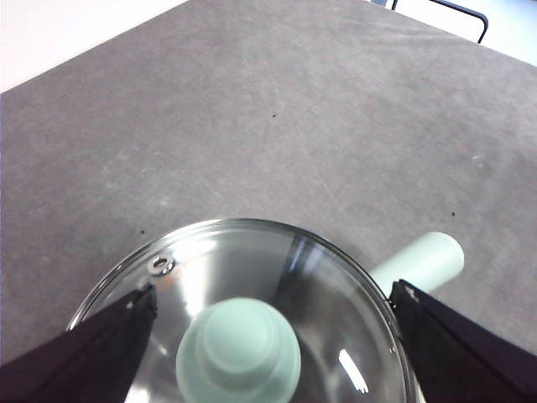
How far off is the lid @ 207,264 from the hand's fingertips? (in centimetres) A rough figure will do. 8
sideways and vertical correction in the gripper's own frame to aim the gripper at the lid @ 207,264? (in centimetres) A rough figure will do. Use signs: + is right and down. (-4, 3)
